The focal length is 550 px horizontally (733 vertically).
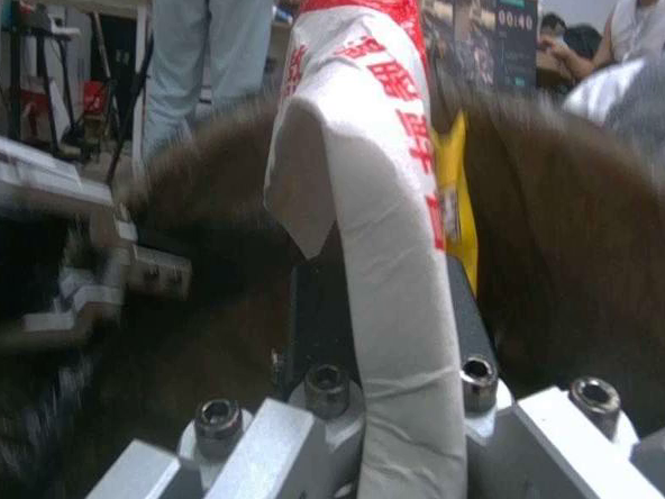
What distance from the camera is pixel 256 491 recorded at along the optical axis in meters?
0.08

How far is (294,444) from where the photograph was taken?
84 mm

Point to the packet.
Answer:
(381,205)

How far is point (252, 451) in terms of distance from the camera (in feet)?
0.27

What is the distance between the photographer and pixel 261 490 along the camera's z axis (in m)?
0.08
